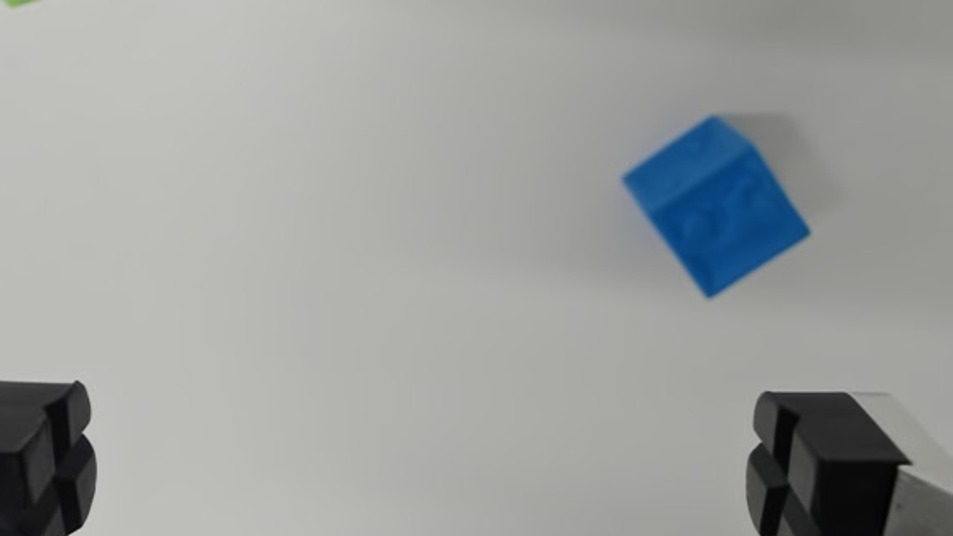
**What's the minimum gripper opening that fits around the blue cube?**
about 2.1 inches

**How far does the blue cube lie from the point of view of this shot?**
about 14.5 inches

